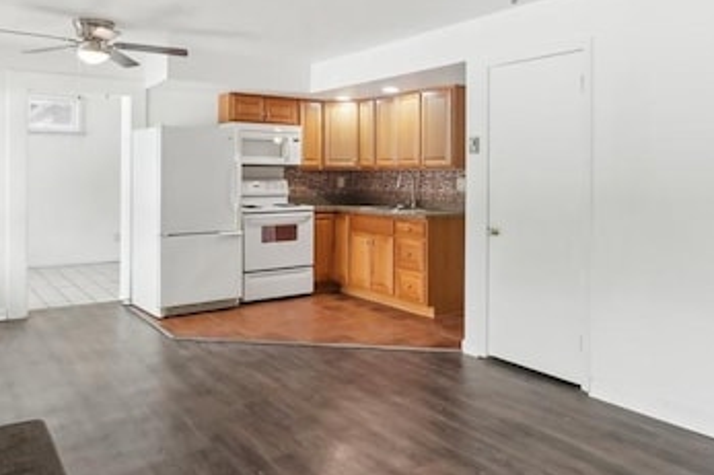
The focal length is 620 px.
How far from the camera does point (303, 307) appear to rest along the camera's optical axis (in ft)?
19.6

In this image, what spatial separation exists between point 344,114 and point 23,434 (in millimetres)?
4249

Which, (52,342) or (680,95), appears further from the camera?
(52,342)

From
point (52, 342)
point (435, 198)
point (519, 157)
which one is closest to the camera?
point (519, 157)

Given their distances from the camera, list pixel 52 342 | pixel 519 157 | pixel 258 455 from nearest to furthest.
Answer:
pixel 258 455, pixel 519 157, pixel 52 342

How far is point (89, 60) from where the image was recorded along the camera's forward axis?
15.5ft

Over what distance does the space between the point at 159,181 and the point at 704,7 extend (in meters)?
4.39

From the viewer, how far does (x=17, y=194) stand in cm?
557

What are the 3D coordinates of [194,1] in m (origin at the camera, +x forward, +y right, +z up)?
(3.99, -1.06, 1.56)

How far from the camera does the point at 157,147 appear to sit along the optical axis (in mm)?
5556

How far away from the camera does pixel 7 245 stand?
18.3 ft

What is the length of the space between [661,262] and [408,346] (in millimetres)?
2012

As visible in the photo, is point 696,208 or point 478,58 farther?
point 478,58

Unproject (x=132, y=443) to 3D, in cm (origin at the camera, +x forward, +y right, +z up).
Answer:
(315, -105, -95)

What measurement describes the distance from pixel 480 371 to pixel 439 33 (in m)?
2.48

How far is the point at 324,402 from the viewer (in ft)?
11.9

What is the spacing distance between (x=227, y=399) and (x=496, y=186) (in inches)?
84.7

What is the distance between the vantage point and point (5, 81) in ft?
17.8

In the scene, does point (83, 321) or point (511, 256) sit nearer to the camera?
point (511, 256)

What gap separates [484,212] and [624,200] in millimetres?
1114

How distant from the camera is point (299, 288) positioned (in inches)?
252

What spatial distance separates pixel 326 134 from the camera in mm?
6706

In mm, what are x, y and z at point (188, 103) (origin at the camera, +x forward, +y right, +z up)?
(6256, -1682, 1362)
